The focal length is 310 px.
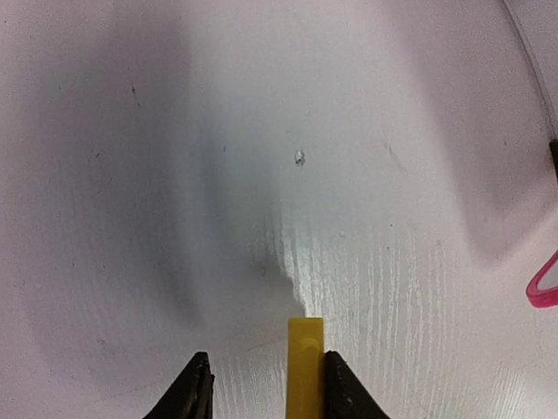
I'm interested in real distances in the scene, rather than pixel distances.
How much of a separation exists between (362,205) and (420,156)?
0.033 m

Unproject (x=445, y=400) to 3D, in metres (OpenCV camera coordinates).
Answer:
(0.093, 0.105, 0.132)

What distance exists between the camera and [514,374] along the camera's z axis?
0.145m

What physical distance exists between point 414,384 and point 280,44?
0.531ft

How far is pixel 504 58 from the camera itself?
123 millimetres

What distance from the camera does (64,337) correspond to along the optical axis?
0.312ft

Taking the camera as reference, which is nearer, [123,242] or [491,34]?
[123,242]

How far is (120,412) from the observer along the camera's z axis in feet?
0.332

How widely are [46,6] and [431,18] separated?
0.168 metres

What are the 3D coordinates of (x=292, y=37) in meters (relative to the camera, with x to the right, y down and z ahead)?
(0.005, -0.063, 0.103)

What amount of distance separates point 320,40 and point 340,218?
0.067 m

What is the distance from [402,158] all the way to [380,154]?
0.033 feet

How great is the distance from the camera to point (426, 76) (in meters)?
0.114

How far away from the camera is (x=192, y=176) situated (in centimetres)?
10.0

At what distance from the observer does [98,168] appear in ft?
0.308

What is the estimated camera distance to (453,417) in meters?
0.136

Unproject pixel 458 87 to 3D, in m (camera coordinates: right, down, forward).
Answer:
(0.082, -0.055, 0.118)

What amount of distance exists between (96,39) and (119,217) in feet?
0.221

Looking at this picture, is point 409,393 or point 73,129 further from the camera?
point 409,393

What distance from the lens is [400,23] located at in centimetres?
11.0

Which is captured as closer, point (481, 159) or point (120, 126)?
point (120, 126)
